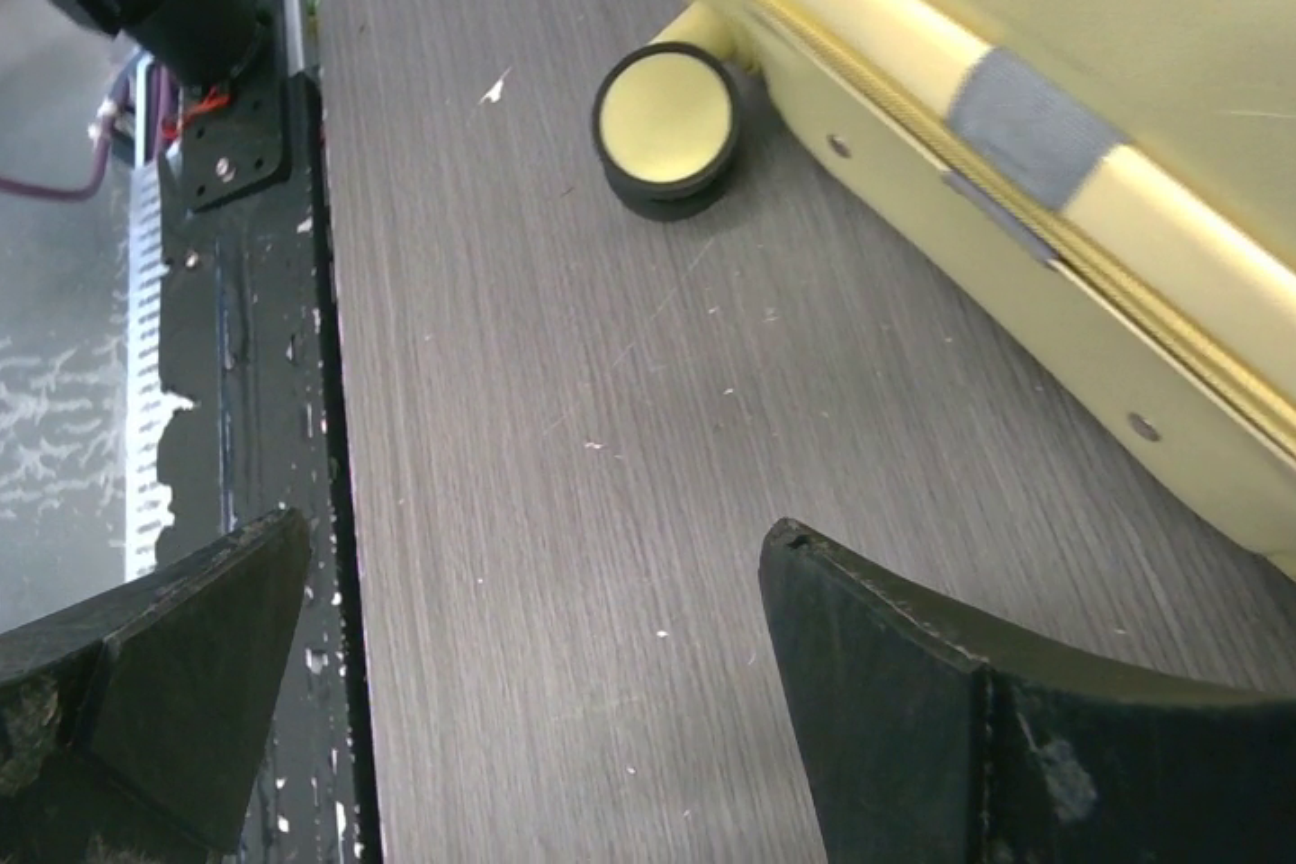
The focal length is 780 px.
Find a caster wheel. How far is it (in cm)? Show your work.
Location: (668, 98)
Edge pixels: (593, 132), (738, 132)
Apparent size = 738 - 593 = 145 px
Physical size ≈ 5.2 cm
Distance from the camera = focal length · physical size / apparent size = 780 · 5.2 / 145 = 28.0 cm
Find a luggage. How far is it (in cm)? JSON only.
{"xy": [1077, 139], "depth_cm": 14.5}
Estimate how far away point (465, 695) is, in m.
0.309
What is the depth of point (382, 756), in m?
0.315
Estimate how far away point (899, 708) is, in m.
0.092
